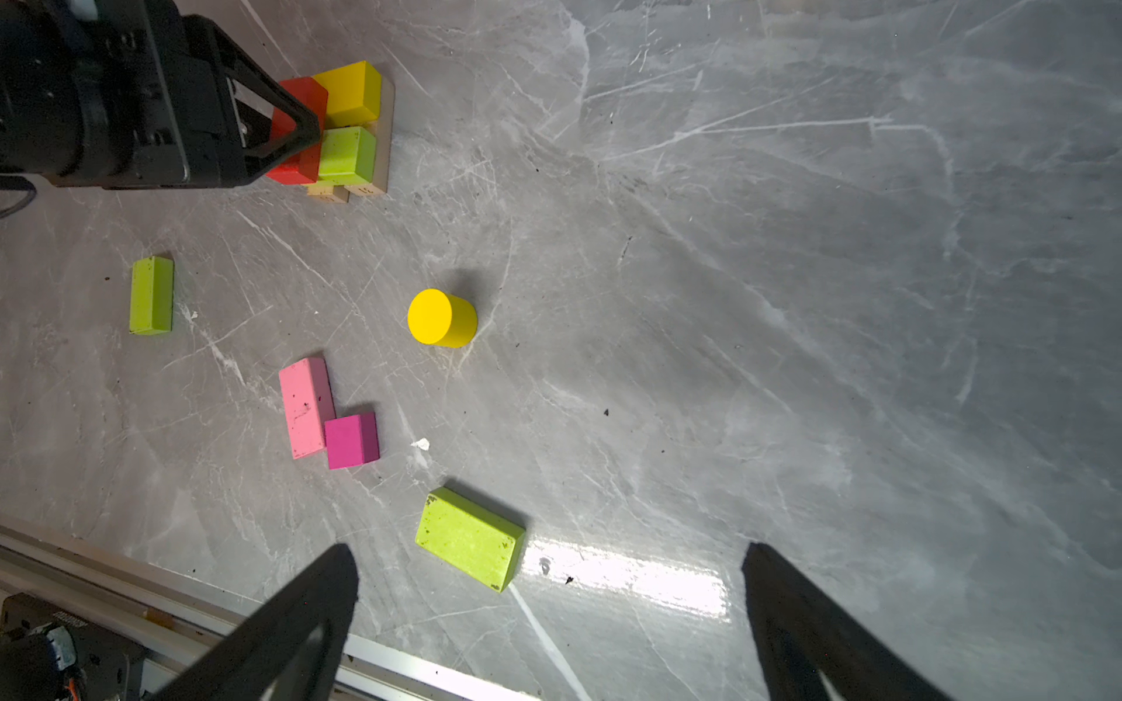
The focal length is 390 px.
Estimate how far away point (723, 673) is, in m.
0.191
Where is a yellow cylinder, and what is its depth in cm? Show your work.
Pixel: (442, 315)
Endpoints: (409, 309), (475, 331)
Apparent size = sqrt((475 - 409)**2 + (331 - 309)**2) = 70 px
Physical size ~ 4.0 cm
Distance from the camera = focal length * physical size / apparent size = 390 * 4.0 / 70 = 22.3 cm
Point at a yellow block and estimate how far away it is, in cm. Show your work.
Pixel: (352, 83)
Endpoints: (328, 101), (381, 88)
Apparent size = sqrt((381 - 328)**2 + (101 - 88)**2) = 55 px
Physical size ~ 3.6 cm
Distance from the camera = focal length * physical size / apparent size = 390 * 3.6 / 55 = 25.5 cm
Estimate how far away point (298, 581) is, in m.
0.080
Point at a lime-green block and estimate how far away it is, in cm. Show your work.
Pixel: (473, 538)
Endpoints: (422, 513), (516, 563)
Apparent size = sqrt((516 - 422)**2 + (563 - 513)**2) = 106 px
Physical size ~ 6.2 cm
Distance from the camera = focal length * physical size / apparent size = 390 * 6.2 / 106 = 22.8 cm
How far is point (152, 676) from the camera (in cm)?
32.2
